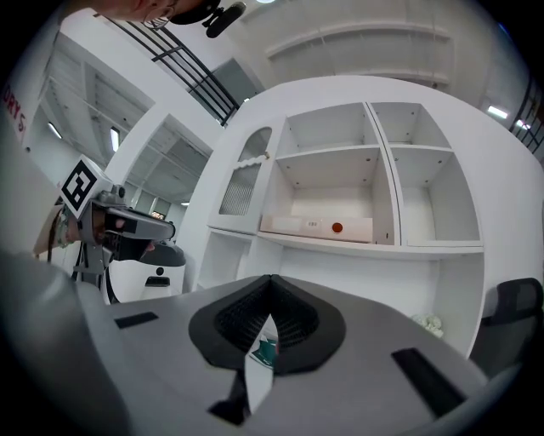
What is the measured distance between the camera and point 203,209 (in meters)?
1.075

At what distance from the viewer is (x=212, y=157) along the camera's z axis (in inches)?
57.92

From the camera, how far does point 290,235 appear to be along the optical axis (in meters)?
0.361

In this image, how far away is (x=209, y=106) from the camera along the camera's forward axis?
1.641 meters

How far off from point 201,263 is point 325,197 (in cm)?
63.5

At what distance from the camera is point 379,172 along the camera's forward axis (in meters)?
0.337

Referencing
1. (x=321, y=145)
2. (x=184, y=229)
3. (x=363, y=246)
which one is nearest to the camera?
(x=363, y=246)

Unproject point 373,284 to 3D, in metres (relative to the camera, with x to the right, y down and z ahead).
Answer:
(0.375, 0.256, 0.375)

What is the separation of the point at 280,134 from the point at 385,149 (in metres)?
0.415

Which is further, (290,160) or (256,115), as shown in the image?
(256,115)

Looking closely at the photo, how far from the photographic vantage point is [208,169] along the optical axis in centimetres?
137.7

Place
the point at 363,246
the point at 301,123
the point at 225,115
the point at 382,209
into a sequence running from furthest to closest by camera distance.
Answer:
the point at 225,115 > the point at 301,123 > the point at 382,209 > the point at 363,246

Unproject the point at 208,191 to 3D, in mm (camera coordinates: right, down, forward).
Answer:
(-622, -243, 1155)

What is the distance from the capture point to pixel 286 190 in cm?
58.5

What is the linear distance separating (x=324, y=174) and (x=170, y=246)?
0.973 metres

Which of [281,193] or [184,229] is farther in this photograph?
[184,229]

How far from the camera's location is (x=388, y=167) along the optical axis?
0.275 m

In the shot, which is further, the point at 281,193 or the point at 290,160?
the point at 281,193

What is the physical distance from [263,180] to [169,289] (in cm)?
91.7

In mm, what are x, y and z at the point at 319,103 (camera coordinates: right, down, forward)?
(388, -952, 846)

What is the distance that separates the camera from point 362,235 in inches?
10.28

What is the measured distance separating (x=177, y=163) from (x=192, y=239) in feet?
6.450

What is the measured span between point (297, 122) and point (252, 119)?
1055mm
